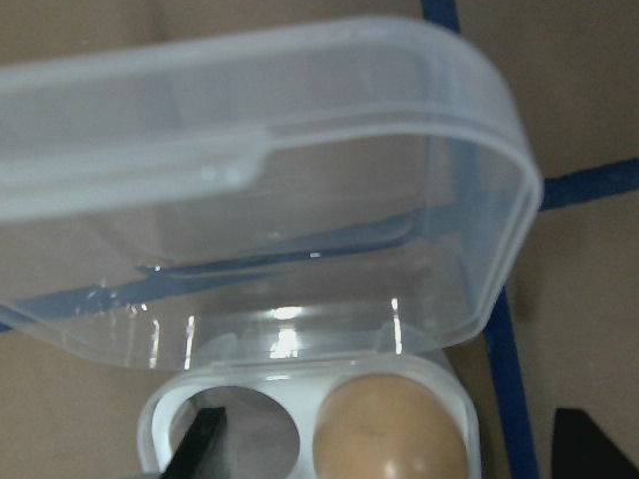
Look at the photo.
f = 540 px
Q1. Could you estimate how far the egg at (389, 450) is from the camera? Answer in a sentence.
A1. Looking through the camera, the egg at (389, 450) is about 5.4 in away.

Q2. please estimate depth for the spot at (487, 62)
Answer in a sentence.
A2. The camera is separated from the spot at (487, 62) by 6.5 in.

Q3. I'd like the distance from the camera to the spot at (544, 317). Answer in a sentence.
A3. The range from the camera to the spot at (544, 317) is 7.1 in.

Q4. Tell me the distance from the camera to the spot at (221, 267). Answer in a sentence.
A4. The spot at (221, 267) lies at roughly 7.3 in from the camera.

